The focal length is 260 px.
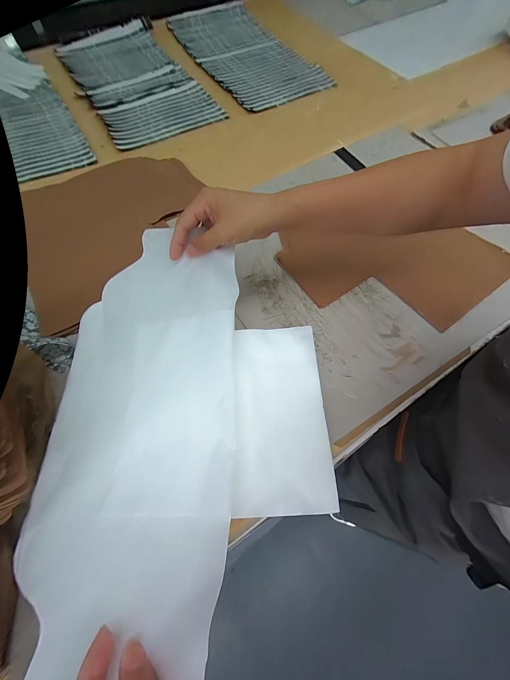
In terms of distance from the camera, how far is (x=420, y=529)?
33.4 cm

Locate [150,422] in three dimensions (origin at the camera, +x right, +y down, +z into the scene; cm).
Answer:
(-11.5, 9.0, 28.2)

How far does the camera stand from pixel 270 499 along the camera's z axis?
256 mm

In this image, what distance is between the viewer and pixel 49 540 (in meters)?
0.224

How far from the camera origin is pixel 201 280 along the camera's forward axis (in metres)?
0.317

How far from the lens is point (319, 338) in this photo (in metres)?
0.364

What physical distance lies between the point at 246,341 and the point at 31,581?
11.14 inches

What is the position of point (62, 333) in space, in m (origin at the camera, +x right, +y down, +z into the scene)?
(-0.274, -0.010, 0.364)

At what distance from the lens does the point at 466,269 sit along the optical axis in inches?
15.54

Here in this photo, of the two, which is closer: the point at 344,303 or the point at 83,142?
the point at 344,303

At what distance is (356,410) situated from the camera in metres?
0.320

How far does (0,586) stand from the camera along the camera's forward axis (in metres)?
0.236

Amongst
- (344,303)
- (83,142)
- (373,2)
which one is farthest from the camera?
(373,2)

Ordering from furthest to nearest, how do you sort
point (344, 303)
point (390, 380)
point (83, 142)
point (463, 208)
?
point (83, 142)
point (344, 303)
point (390, 380)
point (463, 208)

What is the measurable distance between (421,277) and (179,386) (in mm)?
403

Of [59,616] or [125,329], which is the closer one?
[59,616]

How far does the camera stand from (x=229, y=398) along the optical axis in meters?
0.300

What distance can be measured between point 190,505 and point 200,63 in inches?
38.95

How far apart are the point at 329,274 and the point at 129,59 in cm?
82.1

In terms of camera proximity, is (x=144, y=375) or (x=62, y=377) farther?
(x=62, y=377)

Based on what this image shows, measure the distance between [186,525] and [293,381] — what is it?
0.179 meters

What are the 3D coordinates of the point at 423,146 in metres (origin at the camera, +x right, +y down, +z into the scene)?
(0.368, -0.423, 0.559)

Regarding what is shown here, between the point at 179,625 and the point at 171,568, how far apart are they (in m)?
0.035
